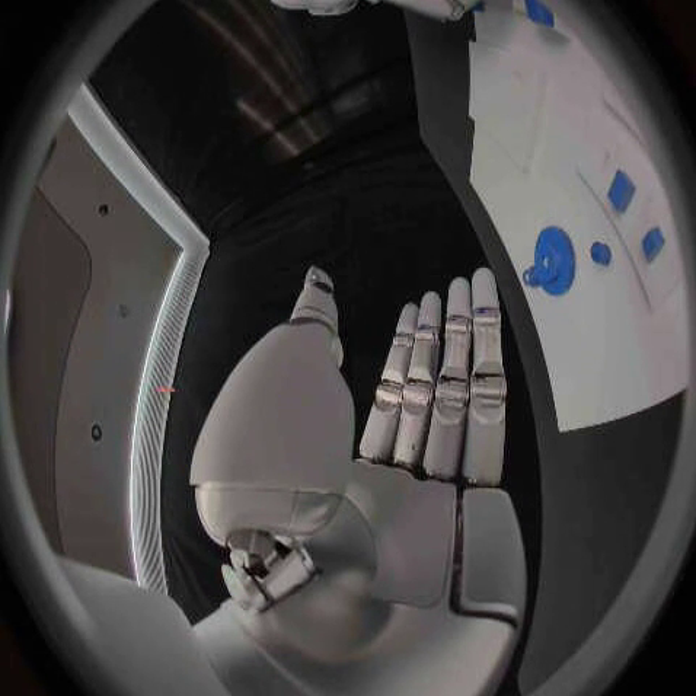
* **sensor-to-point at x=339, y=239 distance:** 89.4 cm.
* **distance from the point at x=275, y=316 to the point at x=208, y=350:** 55.1 cm.
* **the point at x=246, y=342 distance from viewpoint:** 93.1 cm.
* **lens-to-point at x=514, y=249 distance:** 20.6 cm.
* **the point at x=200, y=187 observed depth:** 102.0 cm.
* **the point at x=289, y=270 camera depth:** 95.8 cm.
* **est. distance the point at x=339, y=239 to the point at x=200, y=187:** 119.0 cm.
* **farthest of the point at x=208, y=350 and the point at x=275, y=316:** The point at x=208, y=350.
